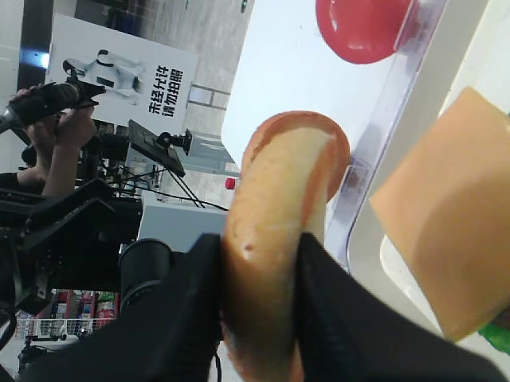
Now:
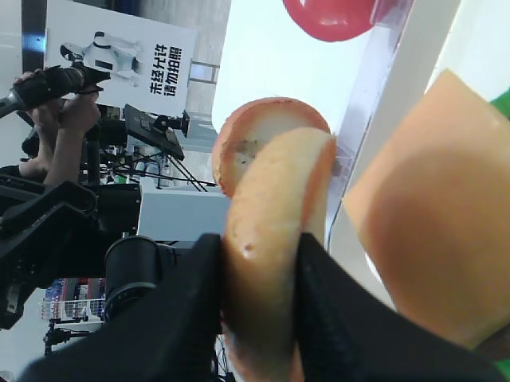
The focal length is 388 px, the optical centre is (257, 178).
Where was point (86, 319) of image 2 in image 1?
[64, 338]
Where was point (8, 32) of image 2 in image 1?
[6, 45]
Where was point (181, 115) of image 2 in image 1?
[183, 134]
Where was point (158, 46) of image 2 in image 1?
[160, 68]
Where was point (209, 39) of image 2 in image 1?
[208, 64]
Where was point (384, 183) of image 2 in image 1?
[411, 182]
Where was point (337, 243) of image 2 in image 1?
[354, 247]
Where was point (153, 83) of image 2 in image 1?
[152, 102]
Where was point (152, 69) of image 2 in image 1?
[152, 89]
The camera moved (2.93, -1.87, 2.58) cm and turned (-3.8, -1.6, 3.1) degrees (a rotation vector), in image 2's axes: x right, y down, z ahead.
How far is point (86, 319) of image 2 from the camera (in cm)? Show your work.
In image 1: (64, 338)
Lens distortion: small
Corrected for the turn = (64, 338) rotated by (3.8, 1.6, -3.1) degrees = (90, 316)
Disparity in x = 90 - 86 = 4 px, too small to triangulate
Depth: about 404.6 cm
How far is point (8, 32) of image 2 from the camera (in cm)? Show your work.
In image 1: (6, 45)
Lens distortion: small
Corrected for the turn = (6, 45) rotated by (3.8, 1.6, -3.1) degrees = (8, 32)
Disparity in x = 8 - 8 = 0 px, too small to triangulate
Depth: about 507.3 cm
